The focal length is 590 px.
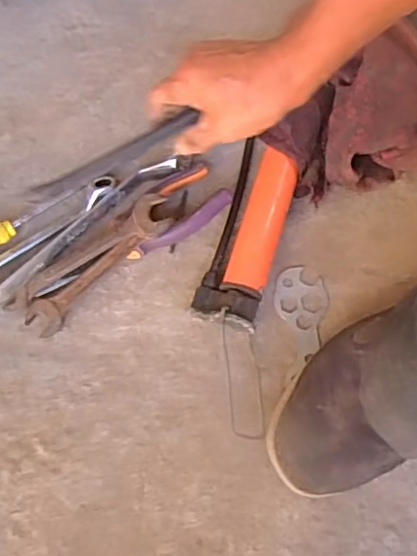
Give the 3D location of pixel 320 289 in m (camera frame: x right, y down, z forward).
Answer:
(0.094, 0.010, 0.501)

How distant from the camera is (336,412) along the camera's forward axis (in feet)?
1.419

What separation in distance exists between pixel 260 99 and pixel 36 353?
10.52 inches

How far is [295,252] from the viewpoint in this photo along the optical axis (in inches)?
20.18

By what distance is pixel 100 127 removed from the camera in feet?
1.805

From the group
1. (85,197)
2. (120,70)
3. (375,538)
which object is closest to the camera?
(375,538)

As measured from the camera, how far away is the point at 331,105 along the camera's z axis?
51.7 cm

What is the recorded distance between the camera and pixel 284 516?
17.73 inches

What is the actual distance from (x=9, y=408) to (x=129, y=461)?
0.105 meters

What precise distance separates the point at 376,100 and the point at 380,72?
37 mm

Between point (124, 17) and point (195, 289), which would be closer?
point (195, 289)

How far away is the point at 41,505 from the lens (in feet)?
1.466

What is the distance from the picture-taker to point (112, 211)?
512mm

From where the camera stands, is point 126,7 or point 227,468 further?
point 126,7

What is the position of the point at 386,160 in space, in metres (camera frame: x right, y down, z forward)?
(0.154, -0.102, 0.513)

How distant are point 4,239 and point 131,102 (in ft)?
0.585

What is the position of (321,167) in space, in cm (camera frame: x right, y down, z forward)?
(9.9, -9.7, 51.8)

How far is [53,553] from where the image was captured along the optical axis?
436 mm

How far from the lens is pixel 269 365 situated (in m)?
0.485

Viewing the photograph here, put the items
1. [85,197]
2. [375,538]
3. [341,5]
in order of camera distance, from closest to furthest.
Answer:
[341,5] → [375,538] → [85,197]

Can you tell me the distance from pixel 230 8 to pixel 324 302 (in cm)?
32.3

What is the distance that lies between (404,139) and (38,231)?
318 mm

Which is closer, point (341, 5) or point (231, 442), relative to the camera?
point (341, 5)
